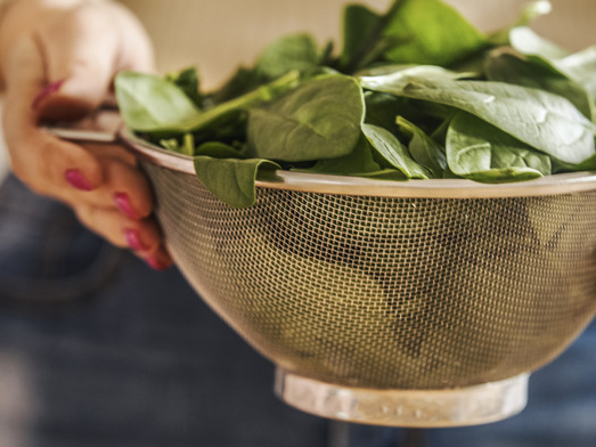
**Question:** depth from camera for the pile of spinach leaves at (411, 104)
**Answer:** roughly 52.3 cm

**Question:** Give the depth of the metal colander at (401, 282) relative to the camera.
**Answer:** roughly 47.7 cm

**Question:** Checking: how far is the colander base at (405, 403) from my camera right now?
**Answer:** roughly 52.1 cm

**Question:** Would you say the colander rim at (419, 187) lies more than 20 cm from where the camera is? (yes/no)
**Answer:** yes

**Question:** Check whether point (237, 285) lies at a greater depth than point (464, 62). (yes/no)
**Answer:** no

